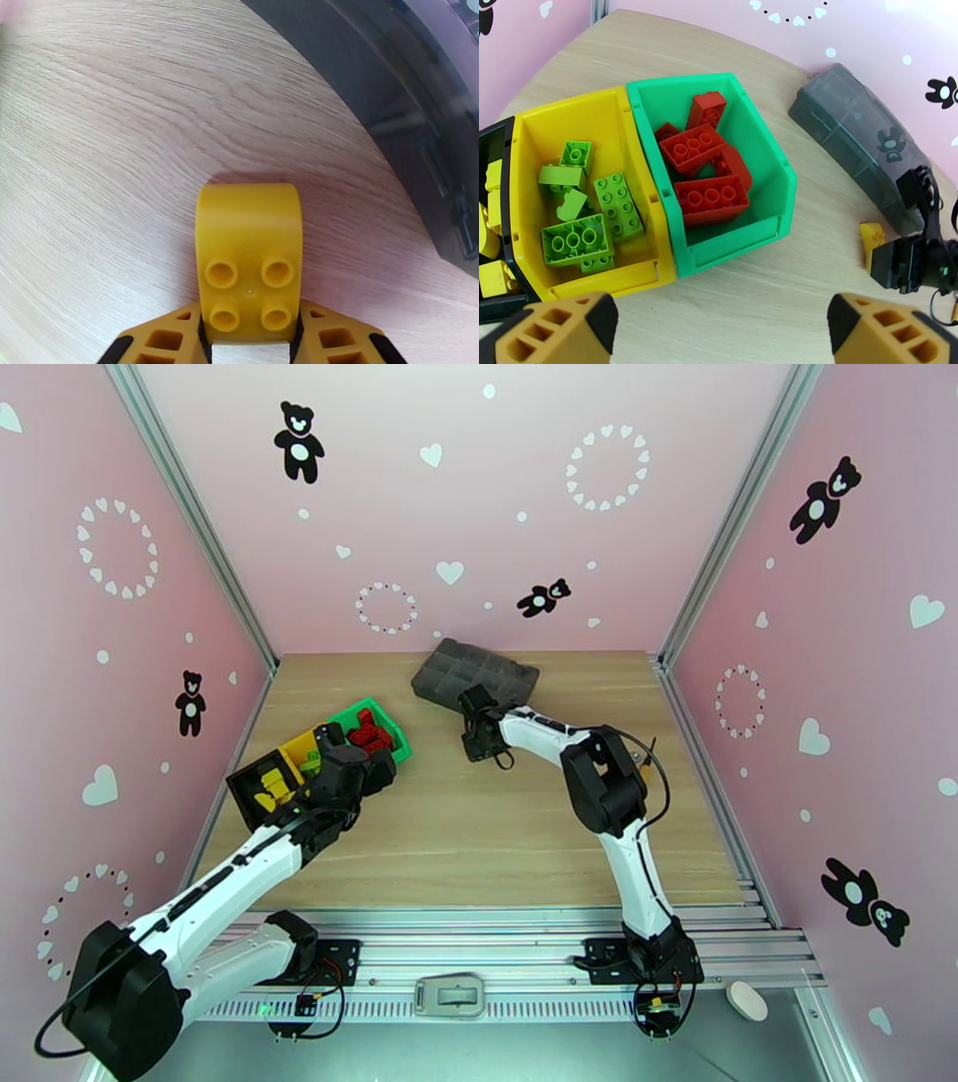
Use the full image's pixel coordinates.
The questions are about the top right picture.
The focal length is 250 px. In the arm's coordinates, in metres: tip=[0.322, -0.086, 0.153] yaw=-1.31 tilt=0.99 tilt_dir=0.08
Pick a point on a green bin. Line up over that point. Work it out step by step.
Green bin: pixel (766, 179)
Where the gripper would land: (678, 307)
Gap right in the image: about 0.073 m
Gap up in the image: about 0.122 m
Image right, in the arm's axes = (cos(yaw), sin(yaw)) = (cos(-1.31), sin(-1.31)) = (0.258, -0.966)
Image up, in the arm's axes = (-sin(yaw), cos(yaw)) = (0.966, 0.258)
Move = gap right * image right + gap up * image up = 0.073 * (0.258, -0.966) + 0.122 * (0.966, 0.258) = (0.137, -0.039) m
New position = tip + move = (0.322, -0.086) + (0.137, -0.039) = (0.459, -0.125) m
Distance to move = sqrt(0.137^2 + (-0.039)^2) = 0.142 m
Lined up to begin with (within 0.02 m)? 0.142 >= 0.02, so no
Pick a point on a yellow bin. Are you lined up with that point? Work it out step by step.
Yellow bin: pixel (598, 108)
Where the gripper would land: (678, 307)
Gap right in the image: about -0.101 m
Gap up in the image: about 0.167 m
Image right, in the arm's axes = (cos(yaw), sin(yaw)) = (cos(-1.31), sin(-1.31)) = (0.258, -0.966)
Image up, in the arm's axes = (-sin(yaw), cos(yaw)) = (0.966, 0.258)
Move = gap right * image right + gap up * image up = -0.101 * (0.258, -0.966) + 0.167 * (0.966, 0.258) = (0.135, 0.141) m
New position = tip + move = (0.322, -0.086) + (0.135, 0.141) = (0.457, 0.055) m
Distance to move = sqrt(0.135^2 + 0.141^2) = 0.195 m
Lined up (within 0.02 m)? 0.195 >= 0.02, so no
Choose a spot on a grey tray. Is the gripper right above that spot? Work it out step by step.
Grey tray: pixel (850, 125)
Where the gripper would land: (678, 307)
Gap right in the image: about 0.216 m
Gap up in the image: about 0.228 m
Image right, in the arm's axes = (cos(yaw), sin(yaw)) = (cos(-1.31), sin(-1.31)) = (0.258, -0.966)
Image up, in the arm's axes = (-sin(yaw), cos(yaw)) = (0.966, 0.258)
Move = gap right * image right + gap up * image up = 0.216 * (0.258, -0.966) + 0.228 * (0.966, 0.258) = (0.276, -0.150) m
New position = tip + move = (0.322, -0.086) + (0.276, -0.150) = (0.598, -0.236) m
Distance to move = sqrt(0.276^2 + (-0.150)^2) = 0.314 m
Lined up (within 0.02 m)? 0.314 >= 0.02, so no
